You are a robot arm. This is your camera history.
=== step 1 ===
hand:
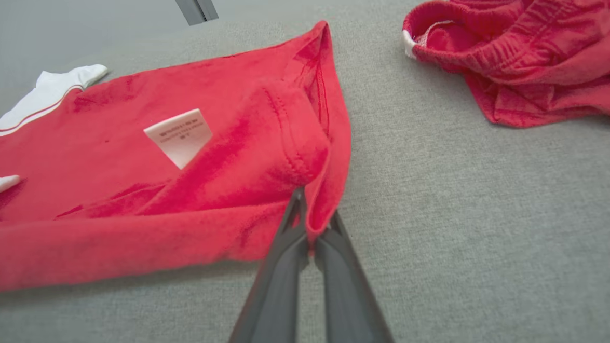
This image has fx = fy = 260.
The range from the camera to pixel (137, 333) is 14.6 cm.
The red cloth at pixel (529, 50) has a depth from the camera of 14.6 cm.
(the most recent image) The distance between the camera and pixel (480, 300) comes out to 12.6 cm.
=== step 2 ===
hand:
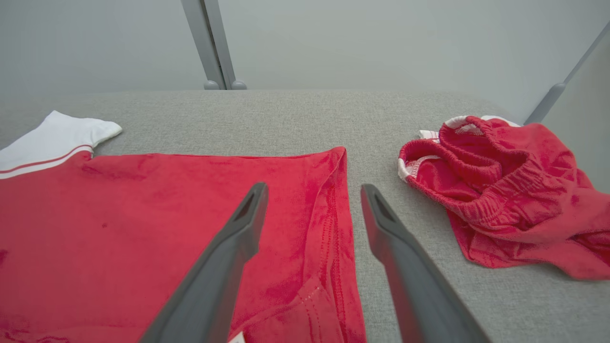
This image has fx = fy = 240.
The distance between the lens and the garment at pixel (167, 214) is 20.0 cm.
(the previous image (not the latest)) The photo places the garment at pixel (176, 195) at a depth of 14.5 cm.
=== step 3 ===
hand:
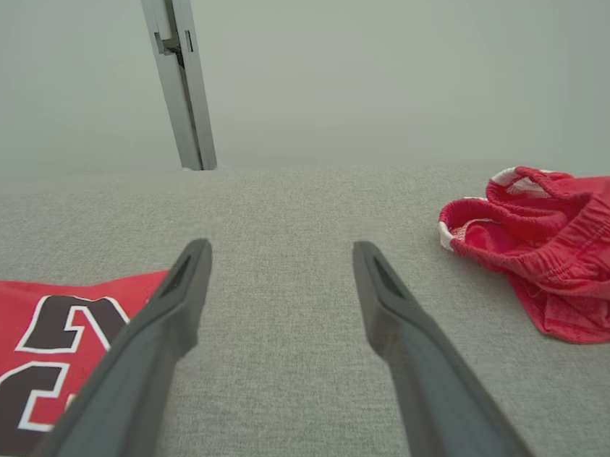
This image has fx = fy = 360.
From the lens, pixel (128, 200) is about 36.7 cm away.
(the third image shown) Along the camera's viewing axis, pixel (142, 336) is 7.2 cm out.
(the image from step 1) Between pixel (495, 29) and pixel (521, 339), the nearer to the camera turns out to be pixel (521, 339).
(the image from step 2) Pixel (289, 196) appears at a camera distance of 21.3 cm.
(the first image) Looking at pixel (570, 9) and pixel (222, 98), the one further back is pixel (222, 98).
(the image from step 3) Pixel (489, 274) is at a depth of 26.8 cm.
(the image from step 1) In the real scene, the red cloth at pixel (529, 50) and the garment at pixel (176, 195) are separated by 22.1 cm, point to point.
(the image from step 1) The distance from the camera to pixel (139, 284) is 15.8 cm.
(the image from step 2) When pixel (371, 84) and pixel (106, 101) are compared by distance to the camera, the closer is pixel (106, 101).
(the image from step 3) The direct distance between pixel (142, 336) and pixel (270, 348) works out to 15.2 cm.
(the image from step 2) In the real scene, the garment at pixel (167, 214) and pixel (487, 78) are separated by 82.1 cm, point to point.
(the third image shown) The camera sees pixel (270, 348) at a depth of 21.5 cm.
